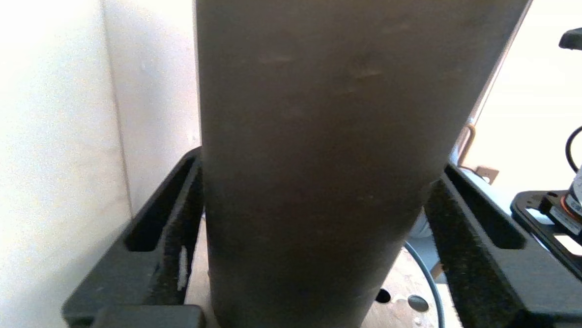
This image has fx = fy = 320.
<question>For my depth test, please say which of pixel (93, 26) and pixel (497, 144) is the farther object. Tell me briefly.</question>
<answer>My answer is pixel (497, 144).</answer>
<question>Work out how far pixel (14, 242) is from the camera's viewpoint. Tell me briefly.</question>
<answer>66 mm or so.</answer>
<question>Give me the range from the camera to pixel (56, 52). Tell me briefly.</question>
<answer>Roughly 62 mm.</answer>
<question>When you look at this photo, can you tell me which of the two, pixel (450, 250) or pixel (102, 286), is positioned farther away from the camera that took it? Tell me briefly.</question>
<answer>Pixel (450, 250) is deeper.</answer>
